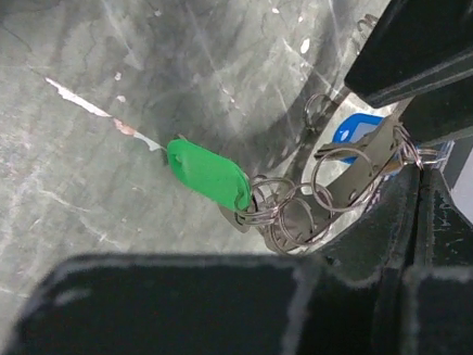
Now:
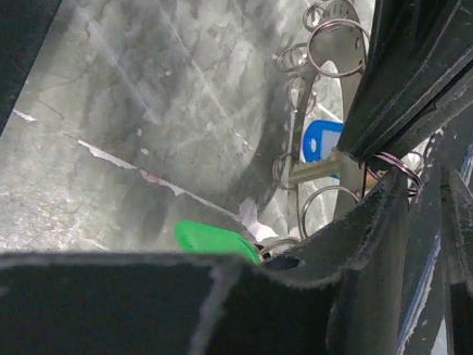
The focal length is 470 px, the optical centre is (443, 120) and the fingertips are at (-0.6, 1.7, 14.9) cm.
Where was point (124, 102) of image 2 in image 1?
[105, 41]
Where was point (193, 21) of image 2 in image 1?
out of view
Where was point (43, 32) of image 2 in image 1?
out of view
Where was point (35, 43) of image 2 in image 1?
out of view
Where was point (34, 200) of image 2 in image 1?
out of view
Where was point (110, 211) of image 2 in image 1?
[75, 161]
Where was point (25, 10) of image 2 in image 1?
out of view
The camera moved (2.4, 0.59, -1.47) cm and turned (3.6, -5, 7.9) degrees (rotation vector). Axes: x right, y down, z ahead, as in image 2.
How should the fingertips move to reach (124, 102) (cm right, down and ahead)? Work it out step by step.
In image 1: (105, 41)
Lens distortion: small
Corrected for the turn = (105, 41) rotated by (-3.6, 5, -7.9) degrees = (160, 116)
Disparity in x = 160 − 124 = 36 px
Pixels from centre = 160 − 443 = -283 px
Depth = (focal length × move right − pixels from centre × move ahead) ÷ disparity = (470 × 2.4 − (-283) × (-1.47)) ÷ 36 = (1128 − 416.01) ÷ 36 = 711.99 ÷ 36 = 19.8 cm
Right of the camera ≈ -13.6 cm
Down from the camera ≈ -0.7 cm
From the fingertips = (right, down, depth) − fingertips = (-13.6, -0.7, 19.8) − (-0.6, 1.7, 14.9) = (-13.0, -2.4, 4.9) cm
Would the fingertips close on that exact spot? no
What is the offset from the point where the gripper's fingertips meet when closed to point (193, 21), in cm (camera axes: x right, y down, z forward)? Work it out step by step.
In image 1: out of view, so can't triangulate
Estimated depth ≈ 21.9 cm
Right of the camera ≈ -11.8 cm
Down from the camera ≈ -4.7 cm
From the fingertips = (right, down, depth) − fingertips = (-11.8, -4.7, 21.9) − (-0.6, 1.7, 14.9) = (-11.2, -6.4, 7.0) cm
Would the fingertips close on that exact spot? no
